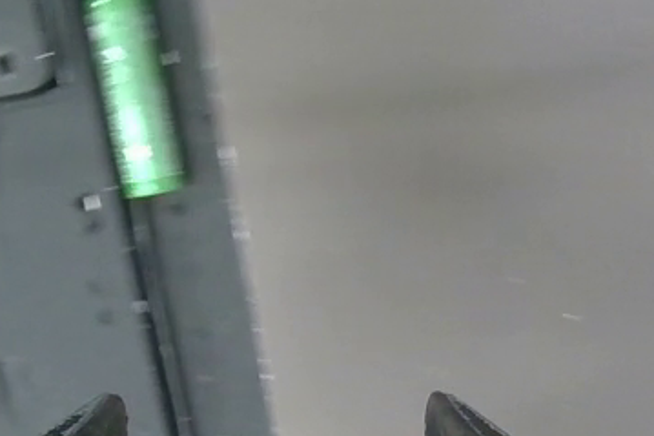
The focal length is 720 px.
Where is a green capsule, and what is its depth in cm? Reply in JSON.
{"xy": [121, 24], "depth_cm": 23.3}
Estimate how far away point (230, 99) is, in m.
0.24
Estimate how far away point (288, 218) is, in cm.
24.6
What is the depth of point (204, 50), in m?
0.23
